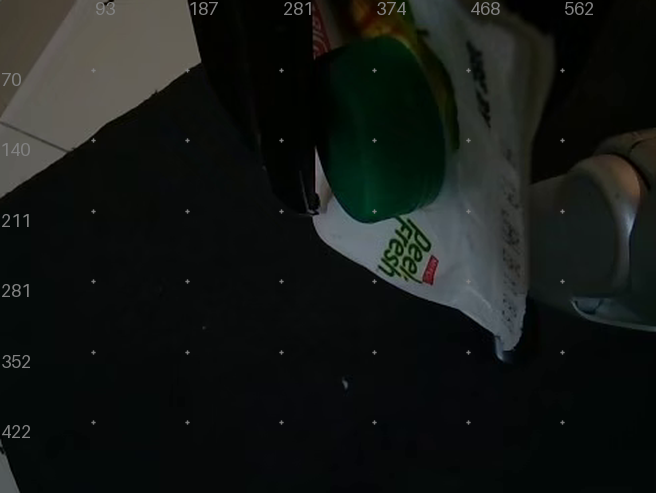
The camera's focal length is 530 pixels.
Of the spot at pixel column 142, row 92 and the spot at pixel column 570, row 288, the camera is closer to the spot at pixel column 570, row 288.
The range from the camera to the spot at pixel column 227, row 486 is 55cm.
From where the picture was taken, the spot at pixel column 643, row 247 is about 26cm away.
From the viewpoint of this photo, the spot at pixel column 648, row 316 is 29cm away.
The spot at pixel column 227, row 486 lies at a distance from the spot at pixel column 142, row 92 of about 54cm.
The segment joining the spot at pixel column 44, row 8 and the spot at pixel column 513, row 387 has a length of 87cm.
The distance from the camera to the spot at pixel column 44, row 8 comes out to 84cm.
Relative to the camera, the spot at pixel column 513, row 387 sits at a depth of 53cm.
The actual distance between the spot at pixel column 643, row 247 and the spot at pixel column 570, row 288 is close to 7cm.
